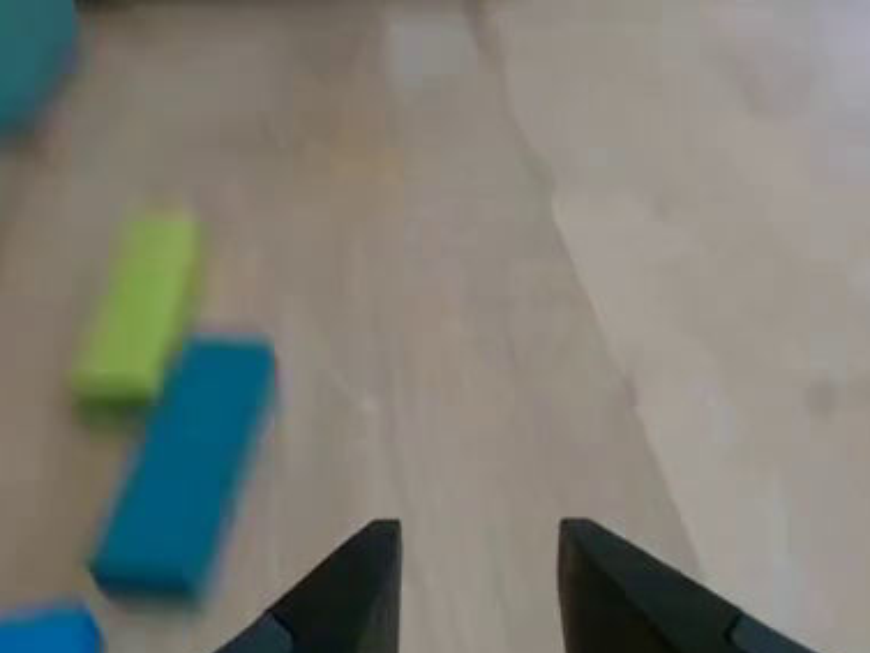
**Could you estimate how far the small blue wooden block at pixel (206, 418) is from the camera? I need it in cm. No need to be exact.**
19 centimeters

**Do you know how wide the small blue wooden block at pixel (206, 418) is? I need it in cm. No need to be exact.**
3 centimeters

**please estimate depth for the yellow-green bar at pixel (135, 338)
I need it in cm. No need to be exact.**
21 centimeters

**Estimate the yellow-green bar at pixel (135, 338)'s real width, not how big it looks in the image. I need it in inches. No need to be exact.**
1 inch

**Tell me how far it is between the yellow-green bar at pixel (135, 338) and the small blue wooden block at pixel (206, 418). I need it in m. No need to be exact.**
0.04 meters

